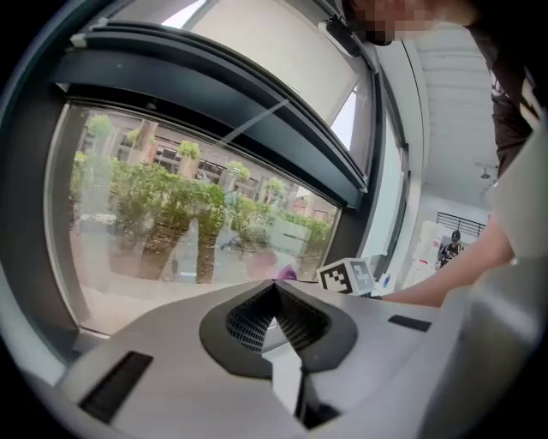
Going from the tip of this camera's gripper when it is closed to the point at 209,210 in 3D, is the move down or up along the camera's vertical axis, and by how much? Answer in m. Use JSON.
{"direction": "up", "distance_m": 0.067}

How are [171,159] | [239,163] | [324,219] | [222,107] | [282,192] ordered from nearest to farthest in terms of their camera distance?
[222,107] → [171,159] → [239,163] → [282,192] → [324,219]

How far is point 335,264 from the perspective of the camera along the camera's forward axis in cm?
21.4

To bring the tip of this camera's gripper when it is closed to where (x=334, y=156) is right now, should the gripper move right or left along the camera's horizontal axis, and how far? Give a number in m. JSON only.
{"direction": "right", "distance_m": 0.133}

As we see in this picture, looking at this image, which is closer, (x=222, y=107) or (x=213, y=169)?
(x=222, y=107)

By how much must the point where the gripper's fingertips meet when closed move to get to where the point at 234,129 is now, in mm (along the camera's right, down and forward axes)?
(-64, -177, 47)

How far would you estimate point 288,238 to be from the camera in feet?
1.272

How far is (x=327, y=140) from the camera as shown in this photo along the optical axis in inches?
9.31

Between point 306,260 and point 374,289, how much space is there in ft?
0.963

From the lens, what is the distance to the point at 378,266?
1.621 metres

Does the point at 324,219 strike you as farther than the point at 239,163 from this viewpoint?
Yes

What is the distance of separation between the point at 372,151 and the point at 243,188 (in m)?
0.499

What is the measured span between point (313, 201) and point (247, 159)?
0.825 ft

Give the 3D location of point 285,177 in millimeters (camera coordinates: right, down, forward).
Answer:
(30, -102, 321)

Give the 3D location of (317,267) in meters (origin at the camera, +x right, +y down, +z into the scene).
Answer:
(0.182, 0.211, 0.511)

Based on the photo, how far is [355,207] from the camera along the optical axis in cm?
41.5

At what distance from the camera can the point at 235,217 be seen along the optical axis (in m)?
0.285

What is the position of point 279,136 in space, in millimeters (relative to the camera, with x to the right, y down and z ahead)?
(9, -135, 197)

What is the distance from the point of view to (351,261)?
19.9cm

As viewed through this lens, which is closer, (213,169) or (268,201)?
(213,169)

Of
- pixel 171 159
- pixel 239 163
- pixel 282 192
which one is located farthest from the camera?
pixel 282 192

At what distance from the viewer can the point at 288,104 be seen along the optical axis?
0.556 feet

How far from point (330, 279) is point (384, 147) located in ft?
1.837

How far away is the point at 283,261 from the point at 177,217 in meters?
0.316

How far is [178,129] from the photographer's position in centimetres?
17.0

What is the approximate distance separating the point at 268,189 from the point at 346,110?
2.226ft

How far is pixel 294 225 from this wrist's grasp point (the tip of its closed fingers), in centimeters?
28.7
